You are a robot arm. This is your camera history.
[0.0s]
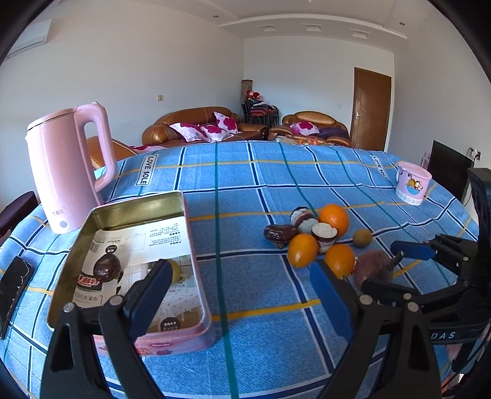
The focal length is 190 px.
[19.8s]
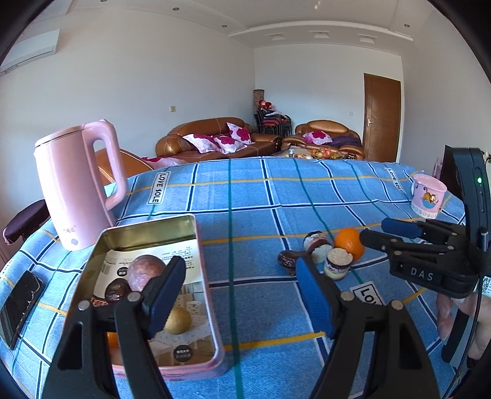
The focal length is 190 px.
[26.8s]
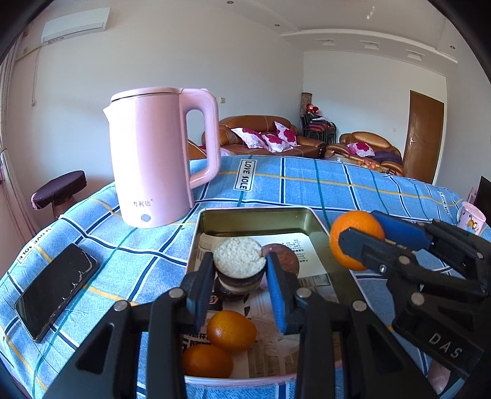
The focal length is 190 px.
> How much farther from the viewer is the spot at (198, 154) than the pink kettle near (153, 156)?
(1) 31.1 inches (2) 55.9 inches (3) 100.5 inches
1
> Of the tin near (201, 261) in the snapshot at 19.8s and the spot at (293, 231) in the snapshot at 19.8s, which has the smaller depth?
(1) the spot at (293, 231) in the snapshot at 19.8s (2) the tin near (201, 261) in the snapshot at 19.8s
2
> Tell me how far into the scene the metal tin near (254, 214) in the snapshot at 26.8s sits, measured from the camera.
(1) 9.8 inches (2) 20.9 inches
1
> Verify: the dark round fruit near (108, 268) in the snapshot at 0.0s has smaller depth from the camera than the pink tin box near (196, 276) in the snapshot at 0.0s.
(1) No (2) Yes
1
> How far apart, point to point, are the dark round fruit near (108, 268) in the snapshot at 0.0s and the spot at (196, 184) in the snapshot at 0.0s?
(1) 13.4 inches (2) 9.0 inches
2
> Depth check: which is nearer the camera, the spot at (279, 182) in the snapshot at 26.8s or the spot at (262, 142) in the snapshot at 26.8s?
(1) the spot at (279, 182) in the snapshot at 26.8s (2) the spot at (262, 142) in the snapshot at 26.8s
1
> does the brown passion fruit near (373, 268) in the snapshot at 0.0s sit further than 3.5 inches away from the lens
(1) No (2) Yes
2
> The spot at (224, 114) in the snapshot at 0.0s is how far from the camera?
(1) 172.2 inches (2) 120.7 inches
2
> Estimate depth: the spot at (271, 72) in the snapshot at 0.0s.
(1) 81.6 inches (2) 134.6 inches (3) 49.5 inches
2
